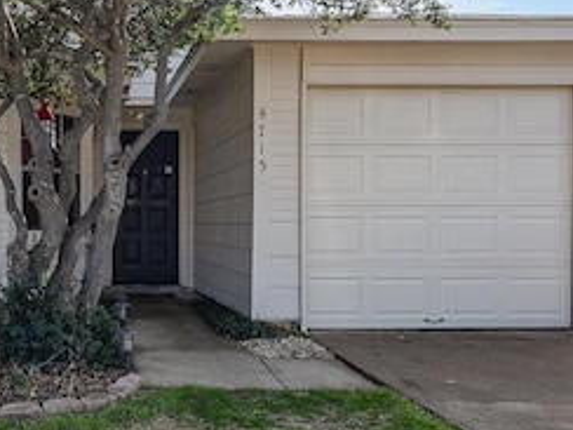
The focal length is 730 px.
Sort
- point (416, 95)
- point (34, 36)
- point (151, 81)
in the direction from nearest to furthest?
point (34, 36)
point (416, 95)
point (151, 81)

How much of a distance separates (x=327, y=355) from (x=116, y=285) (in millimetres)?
4777

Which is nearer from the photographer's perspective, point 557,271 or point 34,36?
point 34,36

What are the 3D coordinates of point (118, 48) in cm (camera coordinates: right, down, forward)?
(-123, -122, 528)

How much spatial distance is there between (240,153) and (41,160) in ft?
9.03

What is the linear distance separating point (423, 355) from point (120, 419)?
3.02m

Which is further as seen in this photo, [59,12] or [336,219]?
[336,219]

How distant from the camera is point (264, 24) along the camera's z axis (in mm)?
6768

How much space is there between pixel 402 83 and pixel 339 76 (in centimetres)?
61

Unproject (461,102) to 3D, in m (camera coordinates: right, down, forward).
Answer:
(1.58, -1.07, 7.69)

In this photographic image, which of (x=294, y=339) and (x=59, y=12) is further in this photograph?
(x=294, y=339)

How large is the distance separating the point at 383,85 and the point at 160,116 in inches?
101

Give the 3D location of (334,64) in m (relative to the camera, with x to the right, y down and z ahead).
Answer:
(0.39, -1.41, 7.27)

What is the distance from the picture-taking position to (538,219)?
7862 mm

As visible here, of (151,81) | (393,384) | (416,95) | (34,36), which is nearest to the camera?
(393,384)

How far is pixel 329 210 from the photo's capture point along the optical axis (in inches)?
290

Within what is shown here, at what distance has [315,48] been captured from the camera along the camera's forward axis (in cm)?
721

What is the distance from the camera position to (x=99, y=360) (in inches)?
199

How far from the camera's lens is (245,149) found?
757 centimetres

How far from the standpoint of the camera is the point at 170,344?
6.41 meters

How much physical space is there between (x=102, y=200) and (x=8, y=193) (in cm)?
78

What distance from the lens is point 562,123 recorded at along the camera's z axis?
7.90 meters

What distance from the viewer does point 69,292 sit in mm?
5336
